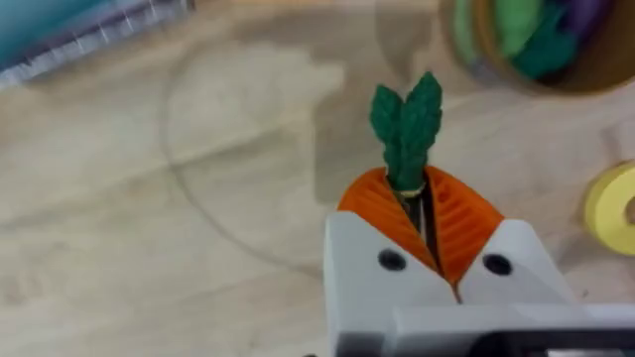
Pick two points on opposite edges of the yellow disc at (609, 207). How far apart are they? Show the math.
Physical size ≈ 7.4 cm
Opposite edges: (609, 171), (609, 247)
Size in pixels = 247 - 171 = 76 px
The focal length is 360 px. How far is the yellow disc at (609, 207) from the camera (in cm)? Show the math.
Depth = focal length × physical size / size in pixels = 360 × 7.4 / 76 = 35.1 cm
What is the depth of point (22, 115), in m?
0.372
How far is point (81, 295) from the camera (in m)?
0.396
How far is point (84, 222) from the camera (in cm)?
38.6
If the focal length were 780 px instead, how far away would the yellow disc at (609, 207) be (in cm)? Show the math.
Depth = focal length × physical size / size in pixels = 780 × 7.4 / 76 = 75.9 cm
